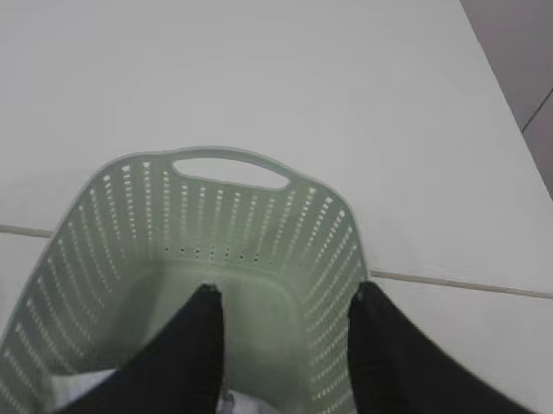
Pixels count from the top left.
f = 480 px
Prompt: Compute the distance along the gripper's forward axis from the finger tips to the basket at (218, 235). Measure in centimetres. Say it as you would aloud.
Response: Eighteen centimetres

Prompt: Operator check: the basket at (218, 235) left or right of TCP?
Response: Left

